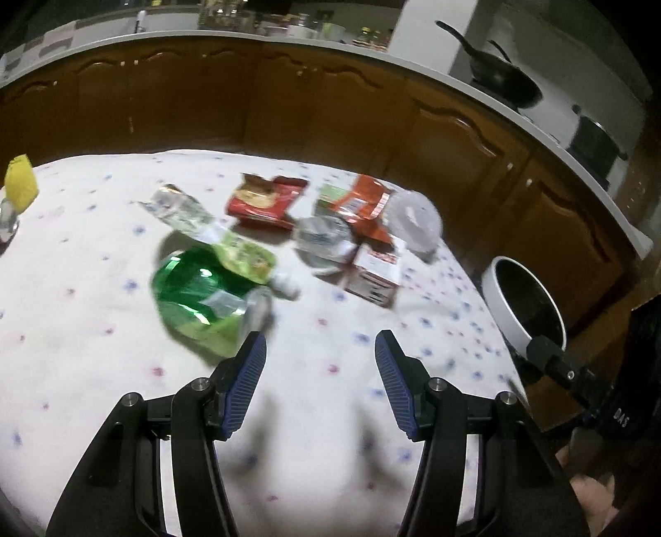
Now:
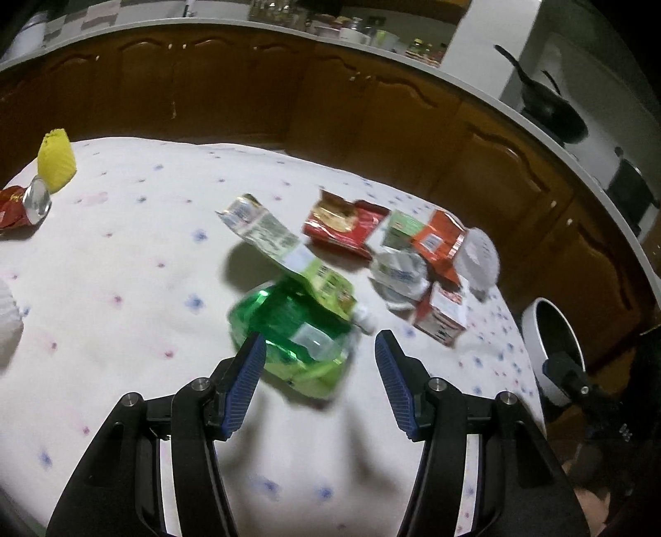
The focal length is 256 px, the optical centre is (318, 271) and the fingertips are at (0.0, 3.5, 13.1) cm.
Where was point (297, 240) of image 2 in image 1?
[212, 218]
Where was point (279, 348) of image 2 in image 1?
[185, 307]
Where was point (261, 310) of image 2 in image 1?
[172, 278]
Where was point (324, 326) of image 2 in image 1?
[239, 292]
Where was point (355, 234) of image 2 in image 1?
[275, 208]
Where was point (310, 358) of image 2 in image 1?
[214, 317]
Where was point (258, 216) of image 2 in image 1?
[177, 201]
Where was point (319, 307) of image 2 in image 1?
[231, 273]
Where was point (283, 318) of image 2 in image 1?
[196, 285]
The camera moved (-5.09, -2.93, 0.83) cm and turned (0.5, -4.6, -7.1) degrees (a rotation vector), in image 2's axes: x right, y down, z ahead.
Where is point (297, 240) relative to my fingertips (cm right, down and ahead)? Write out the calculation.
Match in image 1: (212, 218)
Lens distortion: too large to triangulate
Depth ≈ 20.2 cm
Right of the camera = (x - centre x) · depth / focal length = (297 - 318) · 20.2 / 256 = -1.7 cm
Down from the camera = (y - centre y) · depth / focal length = (240 - 271) · 20.2 / 256 = -2.4 cm
From the fingertips = (right, down, depth) - fingertips = (-1.7, -2.4, 20.2) - (0.0, 3.5, 13.1) = (-1.7, -5.9, 7.1) cm
If I closed now, would that point be between the fingertips? no
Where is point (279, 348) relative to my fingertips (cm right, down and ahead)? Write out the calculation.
Match in image 1: (185, 307)
Lens distortion: too large to triangulate
Depth ≈ 14.2 cm
Right of the camera = (x - centre x) · depth / focal length = (279 - 318) · 14.2 / 256 = -2.2 cm
Down from the camera = (y - centre y) · depth / focal length = (348 - 271) · 14.2 / 256 = 4.3 cm
From the fingertips = (right, down, depth) - fingertips = (-2.2, 4.3, 14.2) - (0.0, 3.5, 13.1) = (-2.2, 0.8, 1.1) cm
If I closed now, would that point be between the fingertips? maybe
